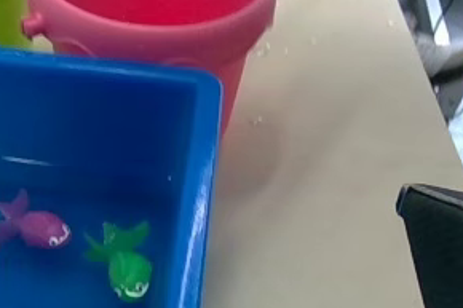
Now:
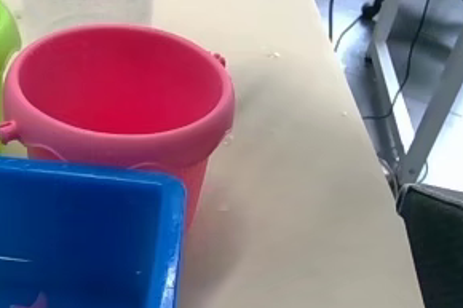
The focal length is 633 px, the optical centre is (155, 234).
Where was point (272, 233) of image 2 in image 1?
[310, 145]
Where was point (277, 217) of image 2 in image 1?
[315, 129]
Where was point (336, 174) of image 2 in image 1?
[379, 86]
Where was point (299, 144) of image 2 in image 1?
[341, 54]
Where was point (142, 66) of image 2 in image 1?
out of view
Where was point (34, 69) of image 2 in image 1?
out of view
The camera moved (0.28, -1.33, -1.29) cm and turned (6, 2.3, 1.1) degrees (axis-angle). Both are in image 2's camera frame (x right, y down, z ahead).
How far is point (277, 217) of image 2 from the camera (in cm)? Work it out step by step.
Match in image 1: (315, 129)
Lens distortion: small
With the camera's turn undone = (315, 129) rotated by (-6, -2.3, -1.1) degrees = (285, 194)
Disparity in y = 194 - 217 = -23 px
Pixels from centre = 194 - 234 = -40 px
Depth = (focal length · move down - pixels from centre · move ahead) / disparity = (633 · (-1.33) - (-40) · (-1.29)) / (-23) = (-841.89 - 51.6) / (-23) = -893.49 / (-23) = 38.8 cm
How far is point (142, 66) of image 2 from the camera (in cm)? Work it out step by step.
Match in image 1: out of view, so can't triangulate
Estimated depth ≈ 34.7 cm
